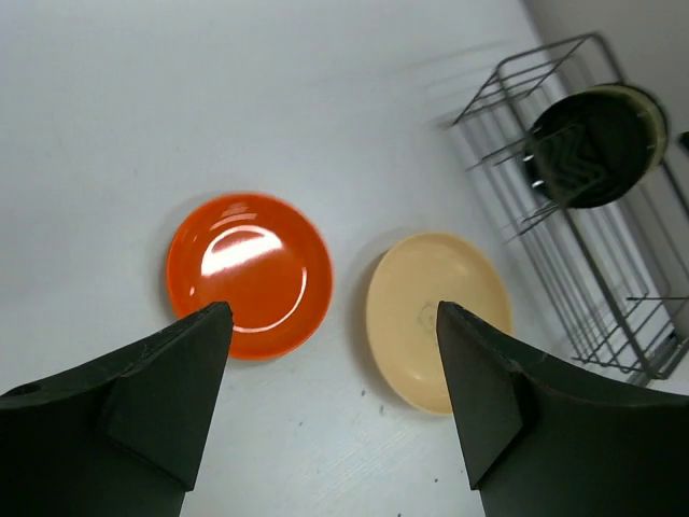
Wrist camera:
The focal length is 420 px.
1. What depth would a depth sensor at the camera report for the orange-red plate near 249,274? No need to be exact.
~39 cm.
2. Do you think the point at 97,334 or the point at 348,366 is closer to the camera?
The point at 97,334.
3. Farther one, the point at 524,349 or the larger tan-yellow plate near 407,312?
The larger tan-yellow plate near 407,312.
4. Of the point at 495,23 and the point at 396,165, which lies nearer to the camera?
The point at 396,165.
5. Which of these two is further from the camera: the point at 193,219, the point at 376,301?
The point at 376,301.
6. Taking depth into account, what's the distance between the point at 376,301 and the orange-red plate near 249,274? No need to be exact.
~13 cm.
